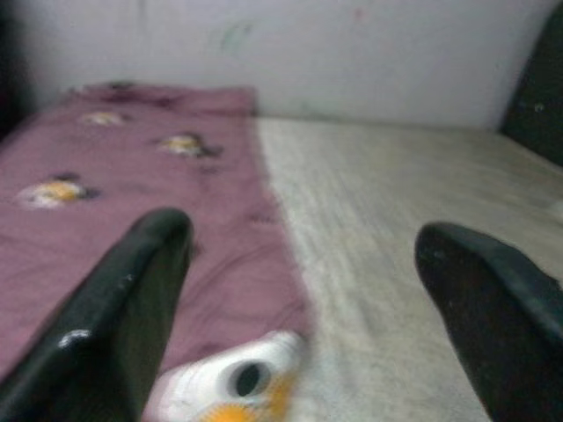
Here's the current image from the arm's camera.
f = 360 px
Seen from the camera, of the spot at (58, 173) and the spot at (27, 232) the further one is the spot at (58, 173).
Of the spot at (303, 285) and the spot at (495, 378), the one nearer the lens is the spot at (495, 378).
Looking through the camera, the spot at (487, 334) is about 71 mm away.
Of the spot at (77, 245) and the spot at (197, 183), the more remote from the camera is the spot at (197, 183).
